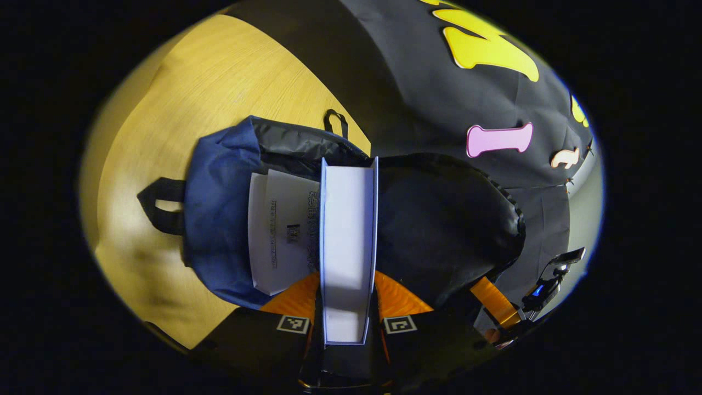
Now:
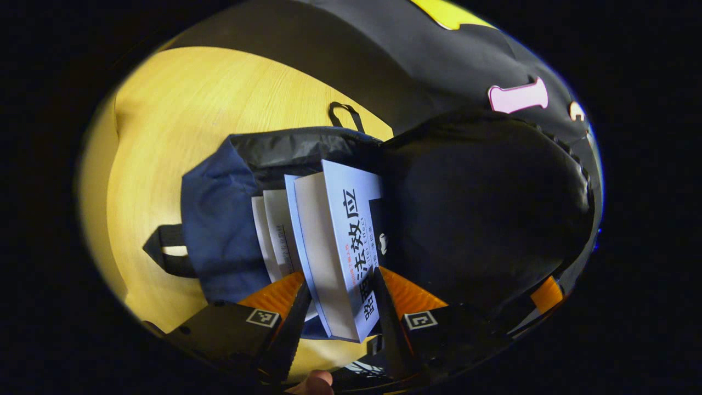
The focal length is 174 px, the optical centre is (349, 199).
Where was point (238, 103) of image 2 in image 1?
[258, 89]
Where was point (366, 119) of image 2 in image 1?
[351, 130]
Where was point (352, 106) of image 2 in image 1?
[344, 116]
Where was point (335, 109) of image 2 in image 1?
[331, 116]
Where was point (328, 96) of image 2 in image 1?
[328, 103]
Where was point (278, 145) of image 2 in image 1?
[287, 137]
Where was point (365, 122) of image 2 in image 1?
[350, 132]
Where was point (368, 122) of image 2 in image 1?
[353, 133]
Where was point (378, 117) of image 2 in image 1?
[361, 131]
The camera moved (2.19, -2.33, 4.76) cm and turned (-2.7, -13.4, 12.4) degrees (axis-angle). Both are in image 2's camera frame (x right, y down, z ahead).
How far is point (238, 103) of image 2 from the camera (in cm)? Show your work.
In image 1: (258, 89)
Lens distortion: too large to triangulate
Depth ≈ 17.9 cm
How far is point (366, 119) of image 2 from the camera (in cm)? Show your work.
In image 1: (351, 130)
Lens distortion: too large to triangulate
Depth ≈ 43.0 cm
